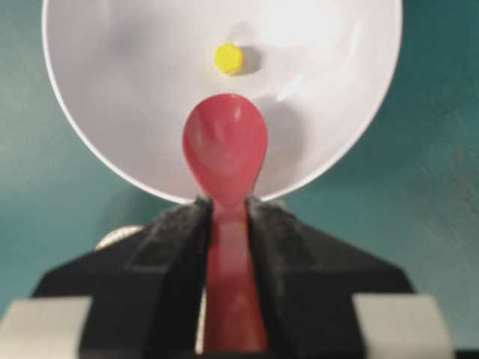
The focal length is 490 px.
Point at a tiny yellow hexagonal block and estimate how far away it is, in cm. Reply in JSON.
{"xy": [228, 55], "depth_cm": 24.2}
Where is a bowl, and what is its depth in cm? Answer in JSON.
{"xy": [130, 66], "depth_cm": 24.7}
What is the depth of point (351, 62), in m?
0.220
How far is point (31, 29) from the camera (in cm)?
28.3
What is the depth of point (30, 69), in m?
0.288
